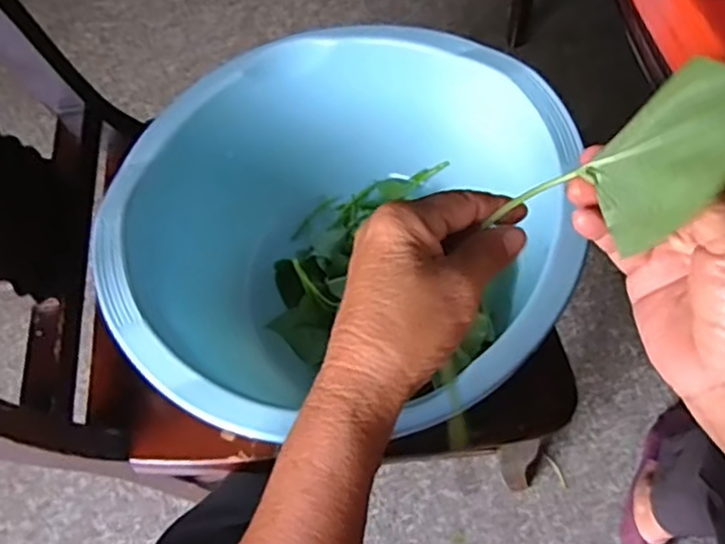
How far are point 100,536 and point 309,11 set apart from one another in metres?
1.041

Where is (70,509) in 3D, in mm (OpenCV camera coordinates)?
(-414, 340, 998)

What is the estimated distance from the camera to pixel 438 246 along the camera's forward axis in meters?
0.287

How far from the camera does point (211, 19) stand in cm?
139.8

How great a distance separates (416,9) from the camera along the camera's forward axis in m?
1.382

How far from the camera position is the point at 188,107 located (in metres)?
0.561

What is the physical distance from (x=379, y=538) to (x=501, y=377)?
0.590 m

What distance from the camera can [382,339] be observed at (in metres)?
0.267

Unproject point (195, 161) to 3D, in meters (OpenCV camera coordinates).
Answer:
(-0.138, -0.092, 0.566)

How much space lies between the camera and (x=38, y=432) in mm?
546

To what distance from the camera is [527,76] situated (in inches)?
20.17

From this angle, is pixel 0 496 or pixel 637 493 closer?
pixel 637 493

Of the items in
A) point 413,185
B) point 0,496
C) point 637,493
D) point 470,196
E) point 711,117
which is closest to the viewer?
point 711,117

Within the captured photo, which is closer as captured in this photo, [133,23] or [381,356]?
[381,356]

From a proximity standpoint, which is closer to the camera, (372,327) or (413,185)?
(372,327)

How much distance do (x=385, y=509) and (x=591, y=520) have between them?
11.53 inches

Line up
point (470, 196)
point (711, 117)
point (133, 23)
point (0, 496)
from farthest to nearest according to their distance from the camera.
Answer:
point (133, 23)
point (0, 496)
point (470, 196)
point (711, 117)

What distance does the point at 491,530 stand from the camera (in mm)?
916

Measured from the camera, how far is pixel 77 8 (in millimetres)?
1443

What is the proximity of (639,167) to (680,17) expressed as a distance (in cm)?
10.5

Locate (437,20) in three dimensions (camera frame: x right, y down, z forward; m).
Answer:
(0.157, -0.524, 1.372)

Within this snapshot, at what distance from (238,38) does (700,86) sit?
4.059 ft

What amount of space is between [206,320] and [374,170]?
0.232 metres
